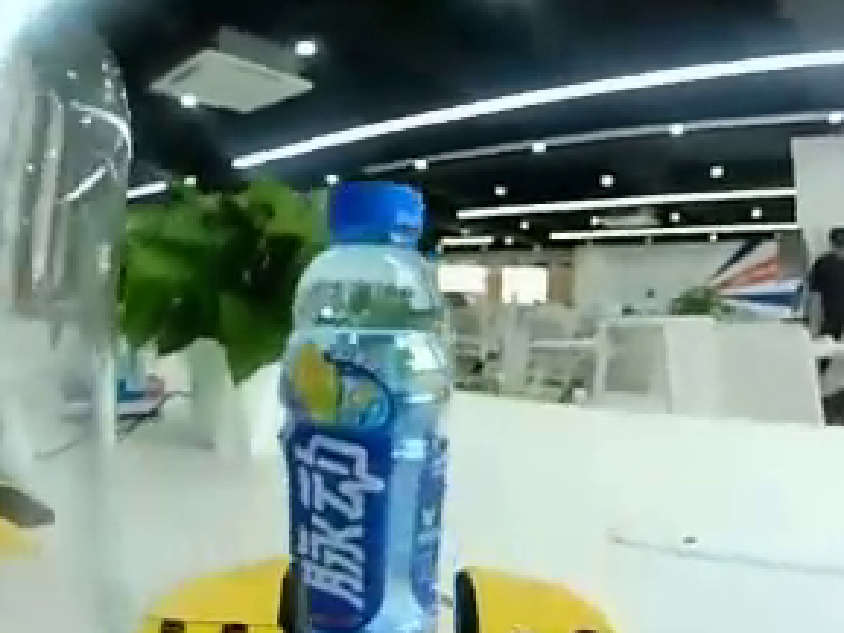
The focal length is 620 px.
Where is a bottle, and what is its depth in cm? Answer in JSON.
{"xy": [366, 441], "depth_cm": 22.0}
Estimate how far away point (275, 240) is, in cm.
60.5
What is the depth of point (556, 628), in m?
0.079
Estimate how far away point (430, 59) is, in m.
3.820
